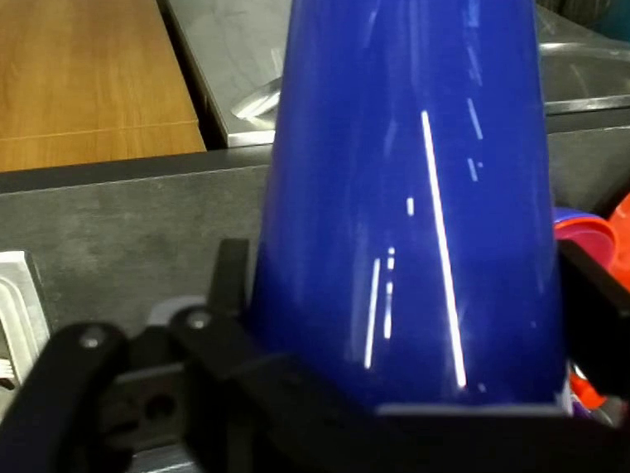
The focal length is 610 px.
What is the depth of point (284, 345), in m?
0.129
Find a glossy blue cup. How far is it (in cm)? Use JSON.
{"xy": [406, 277], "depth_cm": 12.1}
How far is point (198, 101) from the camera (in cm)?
73.2
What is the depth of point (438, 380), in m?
0.116
